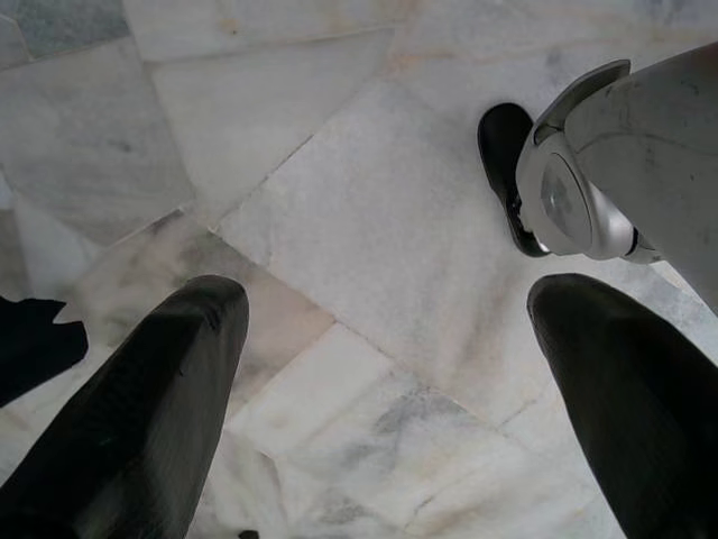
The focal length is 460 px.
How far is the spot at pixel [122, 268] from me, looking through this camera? About 70.9 centimetres.
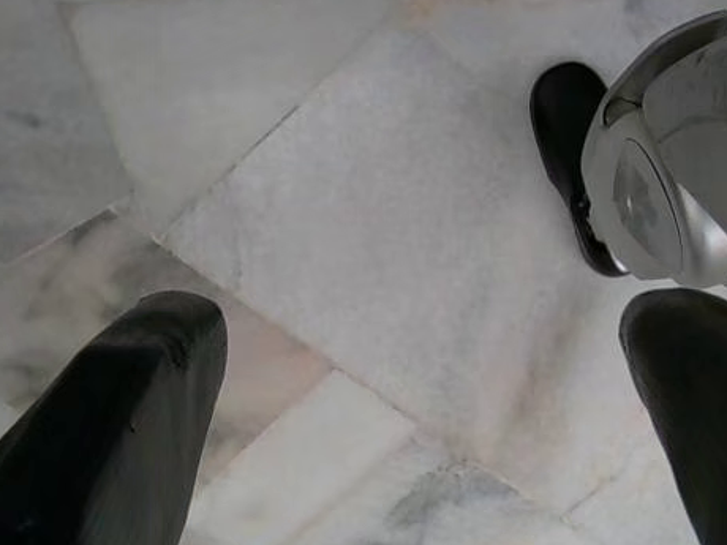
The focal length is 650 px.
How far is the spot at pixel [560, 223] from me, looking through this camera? About 58.9 centimetres.
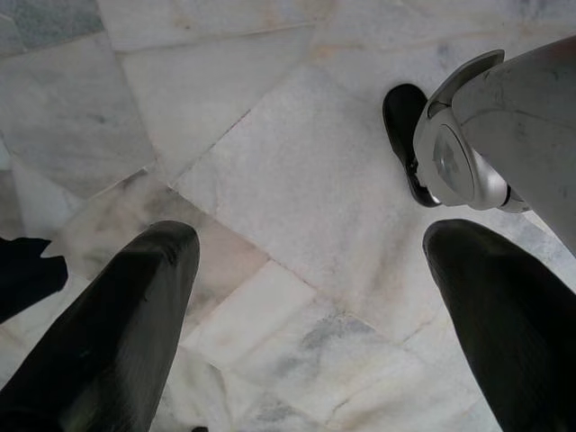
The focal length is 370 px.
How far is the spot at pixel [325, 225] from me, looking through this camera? About 63.5 centimetres.
